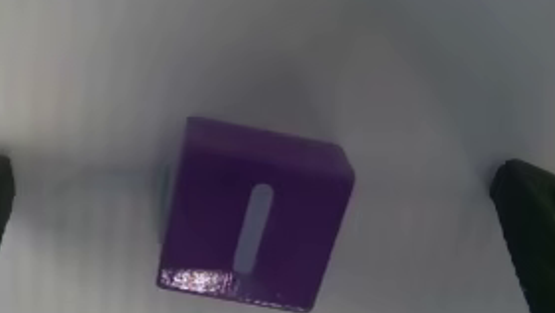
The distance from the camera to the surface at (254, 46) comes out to 11.4 cm.
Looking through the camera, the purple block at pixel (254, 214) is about 10.8 cm away.
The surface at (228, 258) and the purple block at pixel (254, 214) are 0.9 cm apart.
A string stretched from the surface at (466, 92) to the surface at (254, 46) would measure 3.9 cm.
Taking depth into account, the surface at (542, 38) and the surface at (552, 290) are 4.3 cm apart.
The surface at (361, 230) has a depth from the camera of 12.9 cm.
